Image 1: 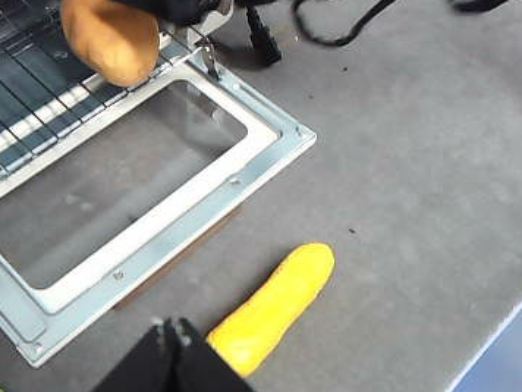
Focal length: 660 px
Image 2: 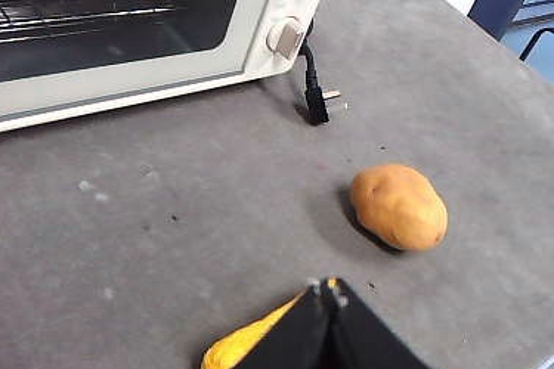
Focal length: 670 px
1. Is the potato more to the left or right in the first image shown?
left
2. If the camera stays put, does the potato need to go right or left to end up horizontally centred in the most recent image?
left
